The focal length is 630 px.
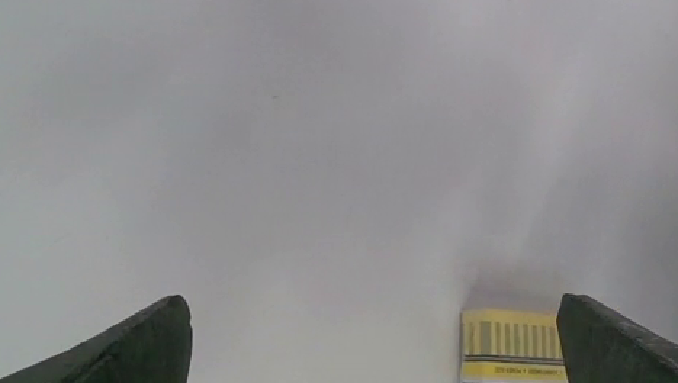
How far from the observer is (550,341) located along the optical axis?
28.3 cm

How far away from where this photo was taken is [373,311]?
10.87 inches

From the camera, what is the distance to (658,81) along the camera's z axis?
0.38 metres

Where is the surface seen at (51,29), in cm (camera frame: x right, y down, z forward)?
(-11.3, -6.3, 25.9)

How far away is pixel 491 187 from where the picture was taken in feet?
1.04

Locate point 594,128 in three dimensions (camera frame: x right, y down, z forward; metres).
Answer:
(0.148, -0.036, 0.354)

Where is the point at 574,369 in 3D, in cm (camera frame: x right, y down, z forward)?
(5.3, 4.0, 13.3)

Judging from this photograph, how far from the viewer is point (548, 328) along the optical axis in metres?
0.28

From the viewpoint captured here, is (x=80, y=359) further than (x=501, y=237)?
No

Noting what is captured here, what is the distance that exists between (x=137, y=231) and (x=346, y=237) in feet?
0.29

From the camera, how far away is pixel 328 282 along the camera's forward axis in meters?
0.27

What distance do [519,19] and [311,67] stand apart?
0.438 ft

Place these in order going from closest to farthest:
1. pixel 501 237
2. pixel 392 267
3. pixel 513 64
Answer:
1. pixel 392 267
2. pixel 501 237
3. pixel 513 64

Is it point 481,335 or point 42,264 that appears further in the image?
point 481,335

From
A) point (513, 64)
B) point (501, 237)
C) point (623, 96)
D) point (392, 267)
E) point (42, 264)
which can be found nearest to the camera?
point (42, 264)

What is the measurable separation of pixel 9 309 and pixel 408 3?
0.755ft

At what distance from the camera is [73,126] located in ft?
0.83

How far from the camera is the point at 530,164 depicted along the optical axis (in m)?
0.33

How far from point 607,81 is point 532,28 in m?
0.06

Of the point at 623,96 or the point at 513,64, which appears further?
the point at 623,96

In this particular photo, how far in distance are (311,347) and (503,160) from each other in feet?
0.47

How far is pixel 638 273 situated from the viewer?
13.35 inches

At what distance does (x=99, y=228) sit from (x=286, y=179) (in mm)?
79
